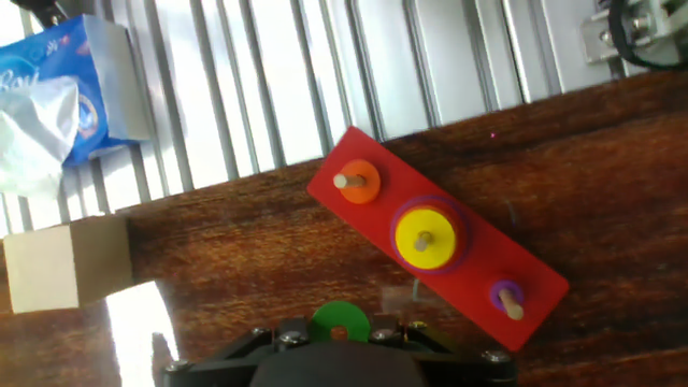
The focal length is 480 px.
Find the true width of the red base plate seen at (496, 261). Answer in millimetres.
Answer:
58
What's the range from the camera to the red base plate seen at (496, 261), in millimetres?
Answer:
318
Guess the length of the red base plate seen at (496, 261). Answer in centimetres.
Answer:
17.7
